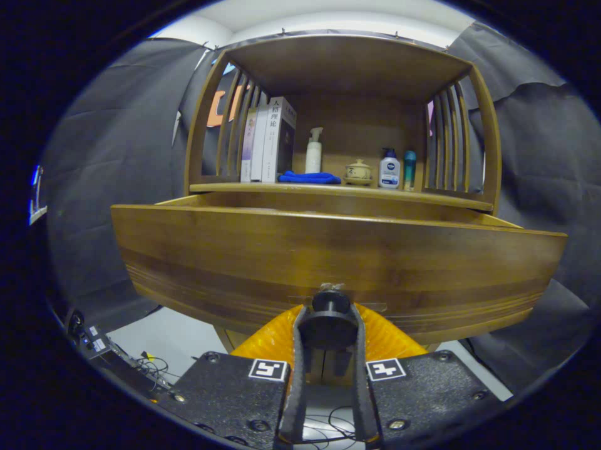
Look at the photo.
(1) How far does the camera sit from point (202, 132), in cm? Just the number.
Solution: 32.4
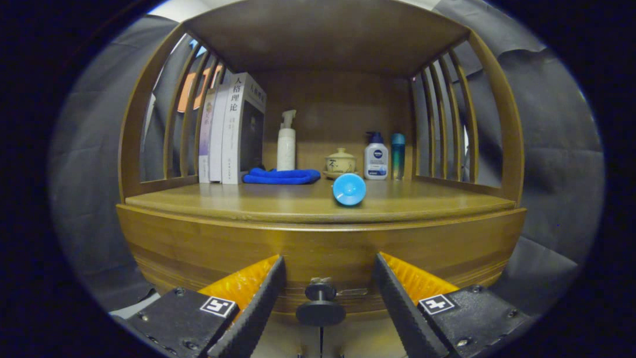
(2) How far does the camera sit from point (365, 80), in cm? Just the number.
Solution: 48.6
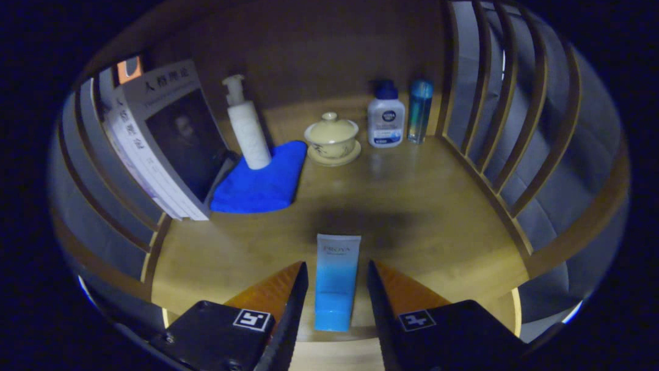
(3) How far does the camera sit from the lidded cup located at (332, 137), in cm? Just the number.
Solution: 25.6
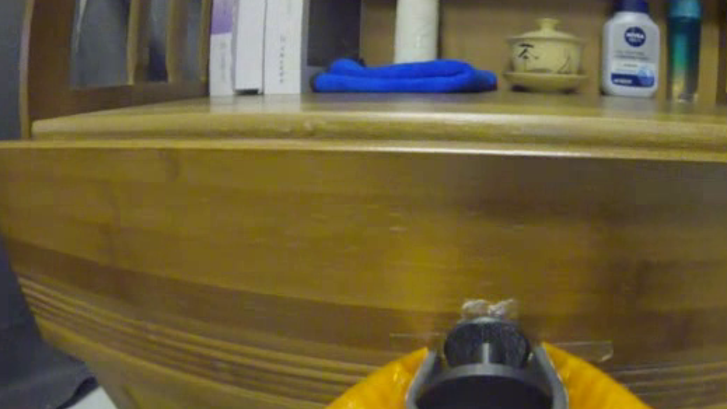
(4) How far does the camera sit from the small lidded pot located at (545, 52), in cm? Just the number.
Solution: 38.1
